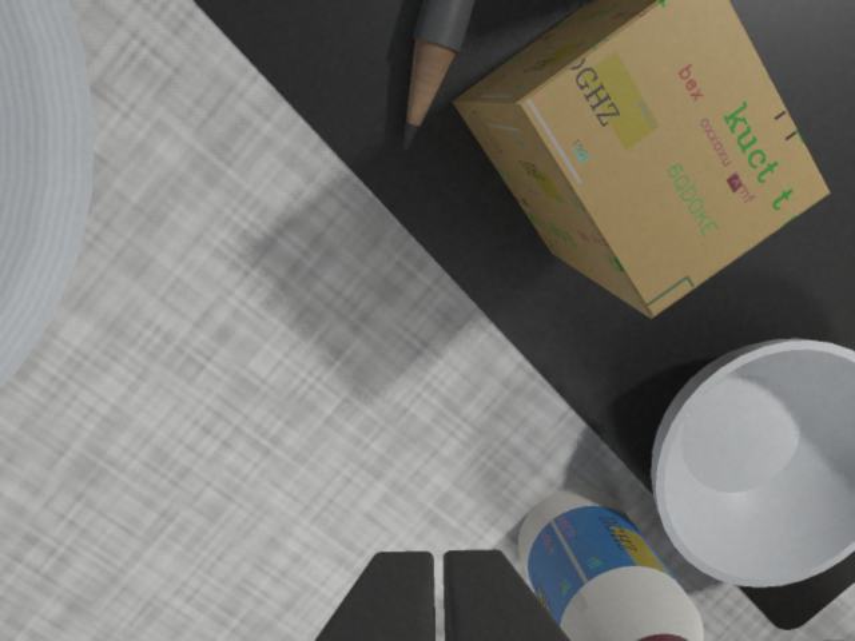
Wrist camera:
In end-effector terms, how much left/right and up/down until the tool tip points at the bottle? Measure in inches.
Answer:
right: 2.1 inches, then down: 4.4 inches
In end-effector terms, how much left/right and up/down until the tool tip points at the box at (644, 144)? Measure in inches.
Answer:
right: 1.9 inches, then up: 1.0 inches
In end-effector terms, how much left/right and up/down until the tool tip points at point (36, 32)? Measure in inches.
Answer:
left: 4.4 inches, then up: 1.8 inches
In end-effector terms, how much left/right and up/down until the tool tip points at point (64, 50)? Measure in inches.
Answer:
left: 4.1 inches, then up: 1.6 inches
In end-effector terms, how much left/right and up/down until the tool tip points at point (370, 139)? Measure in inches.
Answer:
left: 0.7 inches, then up: 0.5 inches
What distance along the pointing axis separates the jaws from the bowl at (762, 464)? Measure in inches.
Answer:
approximately 7.7 inches
